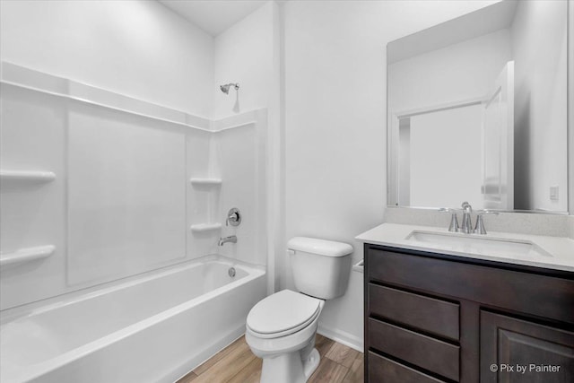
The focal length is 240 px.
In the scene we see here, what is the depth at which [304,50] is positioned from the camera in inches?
75.9

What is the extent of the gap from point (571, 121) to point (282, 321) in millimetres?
1611

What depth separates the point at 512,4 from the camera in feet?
3.95

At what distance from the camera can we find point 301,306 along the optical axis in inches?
55.6

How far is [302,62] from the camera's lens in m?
1.94

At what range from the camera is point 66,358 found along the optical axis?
1.04 m

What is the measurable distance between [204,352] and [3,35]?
2.21m

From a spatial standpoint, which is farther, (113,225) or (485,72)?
(113,225)

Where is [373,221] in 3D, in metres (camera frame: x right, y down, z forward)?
(0.58, 0.20, 1.60)

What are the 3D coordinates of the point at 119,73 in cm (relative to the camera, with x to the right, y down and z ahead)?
(-128, -90, 183)

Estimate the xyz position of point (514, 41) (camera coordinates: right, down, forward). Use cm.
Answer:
(113, -74, 118)

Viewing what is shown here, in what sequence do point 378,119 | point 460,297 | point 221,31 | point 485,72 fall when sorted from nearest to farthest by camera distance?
1. point 460,297
2. point 485,72
3. point 378,119
4. point 221,31

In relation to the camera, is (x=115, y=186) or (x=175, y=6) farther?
(x=175, y=6)

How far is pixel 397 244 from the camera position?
1003 mm

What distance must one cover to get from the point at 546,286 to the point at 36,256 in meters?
2.36

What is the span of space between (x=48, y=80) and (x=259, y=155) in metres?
1.43

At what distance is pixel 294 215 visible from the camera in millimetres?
2004

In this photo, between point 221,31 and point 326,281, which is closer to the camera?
point 326,281

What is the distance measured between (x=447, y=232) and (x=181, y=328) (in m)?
1.58

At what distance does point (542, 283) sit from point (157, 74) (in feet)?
8.75

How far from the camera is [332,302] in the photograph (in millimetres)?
1790

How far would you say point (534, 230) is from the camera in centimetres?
113

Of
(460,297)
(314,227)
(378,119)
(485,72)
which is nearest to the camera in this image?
(460,297)
